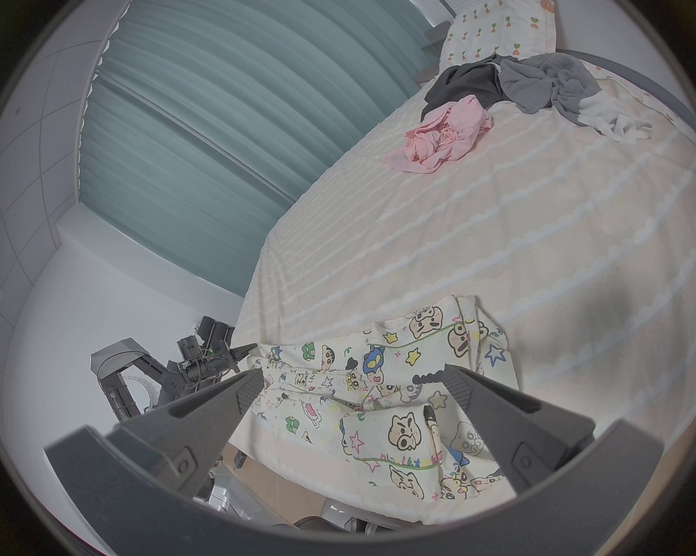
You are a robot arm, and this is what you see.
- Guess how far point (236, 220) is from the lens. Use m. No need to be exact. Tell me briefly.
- Along the camera's viewing axis, point (236, 220) is 1.62 metres out.
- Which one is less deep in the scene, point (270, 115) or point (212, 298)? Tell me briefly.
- Depth-wise, of point (270, 115) and point (212, 298), the nearer is point (270, 115).
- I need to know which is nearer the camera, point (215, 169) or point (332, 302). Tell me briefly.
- In the comparison between point (215, 169) and point (332, 302), the closer to the camera is point (332, 302).
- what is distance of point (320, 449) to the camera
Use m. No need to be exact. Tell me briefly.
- From the lens, point (320, 449) is about 0.27 metres away.
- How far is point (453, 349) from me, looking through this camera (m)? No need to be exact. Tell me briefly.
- Point (453, 349) is at a depth of 0.19 metres.
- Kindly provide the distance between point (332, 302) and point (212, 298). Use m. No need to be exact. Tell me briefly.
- The direct distance between point (332, 302) and point (212, 298) works out to 2.39 metres.
